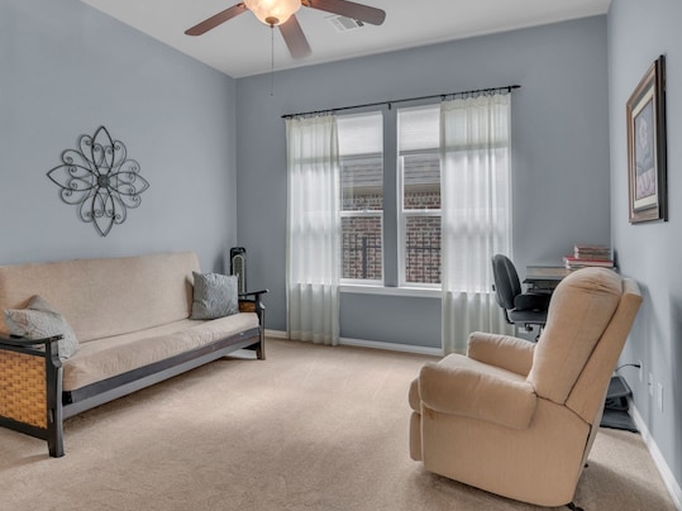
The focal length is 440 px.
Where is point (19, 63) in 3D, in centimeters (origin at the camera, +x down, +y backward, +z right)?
(-135, -313, -227)

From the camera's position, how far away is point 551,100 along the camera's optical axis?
12.9ft

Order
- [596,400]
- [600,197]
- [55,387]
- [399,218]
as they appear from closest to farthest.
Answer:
[596,400] < [55,387] < [600,197] < [399,218]

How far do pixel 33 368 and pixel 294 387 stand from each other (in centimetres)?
172

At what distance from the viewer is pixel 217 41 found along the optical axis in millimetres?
4268

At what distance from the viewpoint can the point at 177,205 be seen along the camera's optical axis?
454cm

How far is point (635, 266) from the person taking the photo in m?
2.81

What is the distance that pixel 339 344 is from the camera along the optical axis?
4.77 m

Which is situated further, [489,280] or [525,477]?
[489,280]

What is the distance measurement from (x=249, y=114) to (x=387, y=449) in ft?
13.6

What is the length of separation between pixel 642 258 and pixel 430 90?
2.55 metres

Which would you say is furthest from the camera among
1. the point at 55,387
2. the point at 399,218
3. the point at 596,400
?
the point at 399,218

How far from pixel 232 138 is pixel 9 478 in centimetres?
399

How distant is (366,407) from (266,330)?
2377 millimetres

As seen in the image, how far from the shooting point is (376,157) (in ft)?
15.2

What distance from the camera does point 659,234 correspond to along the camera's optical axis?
2.26 meters

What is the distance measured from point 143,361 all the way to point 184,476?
1033 mm

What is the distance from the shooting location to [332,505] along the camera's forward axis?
76.8 inches

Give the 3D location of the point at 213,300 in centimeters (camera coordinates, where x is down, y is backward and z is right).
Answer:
(41, -407, -118)

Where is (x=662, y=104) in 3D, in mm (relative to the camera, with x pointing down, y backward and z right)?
(-747, -2163, 1588)

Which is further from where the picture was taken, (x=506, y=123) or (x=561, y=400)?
(x=506, y=123)

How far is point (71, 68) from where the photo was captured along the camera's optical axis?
348 cm

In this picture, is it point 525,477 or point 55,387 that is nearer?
point 525,477
